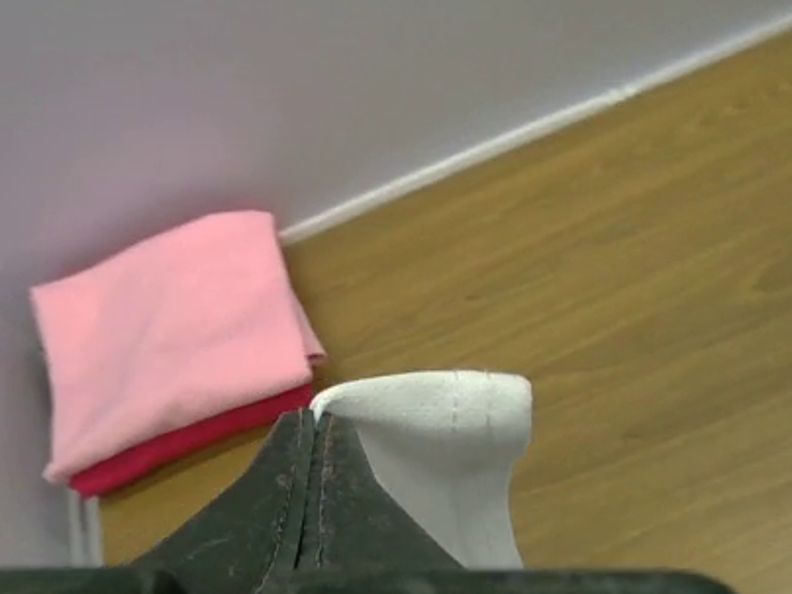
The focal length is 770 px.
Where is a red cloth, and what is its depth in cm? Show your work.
Position in the image: (122, 469)
Opposite edges: (75, 489), (311, 387)
Apparent span = sqrt((311 - 75)^2 + (489 - 387)^2) = 257 px
True span ≈ 20.3 cm
Distance from the camera = focal length * true span / apparent span = 770 * 20.3 / 257 = 60.8 cm
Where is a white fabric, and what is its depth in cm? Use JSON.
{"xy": [445, 436], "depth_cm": 15.8}
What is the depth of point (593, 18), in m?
0.664
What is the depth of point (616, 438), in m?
0.543
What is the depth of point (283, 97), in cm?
63.3
